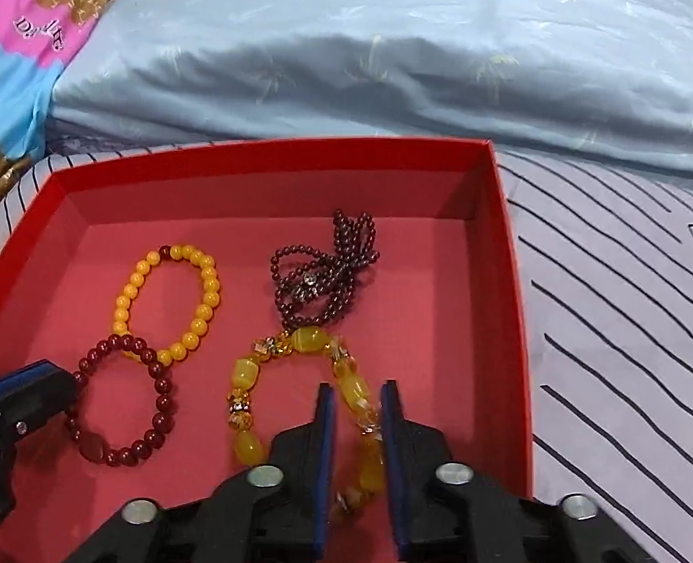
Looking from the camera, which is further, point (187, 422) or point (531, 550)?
point (187, 422)

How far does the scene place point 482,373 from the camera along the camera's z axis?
145 millimetres

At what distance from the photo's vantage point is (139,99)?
1.057 feet

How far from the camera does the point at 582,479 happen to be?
0.12 m

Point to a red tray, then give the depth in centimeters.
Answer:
[512, 314], 11.6 centimeters

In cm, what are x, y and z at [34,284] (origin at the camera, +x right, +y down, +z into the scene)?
(-17.9, 0.0, 18.6)

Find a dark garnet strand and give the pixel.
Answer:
(326,274)

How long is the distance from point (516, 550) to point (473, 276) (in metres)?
0.13

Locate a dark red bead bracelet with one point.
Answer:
(160, 422)

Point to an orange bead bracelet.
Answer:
[129, 302]

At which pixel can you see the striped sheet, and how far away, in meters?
(684, 368), 0.136 meters

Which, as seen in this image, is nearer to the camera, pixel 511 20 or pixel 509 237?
pixel 509 237

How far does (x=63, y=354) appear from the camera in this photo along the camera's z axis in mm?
178

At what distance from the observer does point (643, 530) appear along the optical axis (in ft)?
0.34

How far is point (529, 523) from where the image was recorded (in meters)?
0.06

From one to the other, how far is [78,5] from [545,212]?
0.66m

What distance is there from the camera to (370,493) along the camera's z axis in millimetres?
129

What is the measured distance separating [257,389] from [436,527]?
0.348 ft

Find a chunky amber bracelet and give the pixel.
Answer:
[247, 419]

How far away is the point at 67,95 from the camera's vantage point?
0.33m

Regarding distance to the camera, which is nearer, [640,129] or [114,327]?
[114,327]

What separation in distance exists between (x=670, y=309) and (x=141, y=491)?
0.25m

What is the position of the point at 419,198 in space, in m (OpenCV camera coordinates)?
(0.034, -0.039, 0.186)
